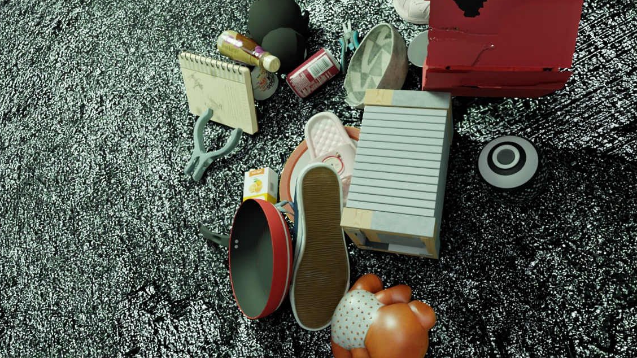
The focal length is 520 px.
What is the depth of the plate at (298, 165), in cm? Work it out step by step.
Edges: (358, 128), (286, 214)
Real size across the line of sight ≈ 22.4 cm
Size in pixels = sqrt((358 - 286)^2 + (214 - 128)^2) = 112 px
Depth = focal length * real size / size in pixels = 520 * 22.4 / 112 = 104.0 cm
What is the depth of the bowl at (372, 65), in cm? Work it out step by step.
Edges: (391, 24), (356, 108)
Real size across the line of sight ≈ 18.1 cm
Size in pixels = sqrt((391 - 356)^2 + (108 - 24)^2) = 91 px
Depth = focal length * real size / size in pixels = 520 * 18.1 / 91 = 103.4 cm
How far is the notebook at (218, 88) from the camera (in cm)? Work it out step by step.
Edges: (178, 55), (257, 131)
Real size across the line of sight ≈ 25.2 cm
Size in pixels = sqrt((257 - 178)^2 + (131 - 55)^2) = 110 px
Depth = focal length * real size / size in pixels = 520 * 25.2 / 110 = 119.1 cm
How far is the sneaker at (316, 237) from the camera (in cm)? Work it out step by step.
Edges: (325, 163), (317, 331)
Real size across the line of sight ≈ 30.3 cm
Size in pixels = sqrt((325 - 317)^2 + (331 - 163)^2) = 168 px
Depth = focal length * real size / size in pixels = 520 * 30.3 / 168 = 93.8 cm
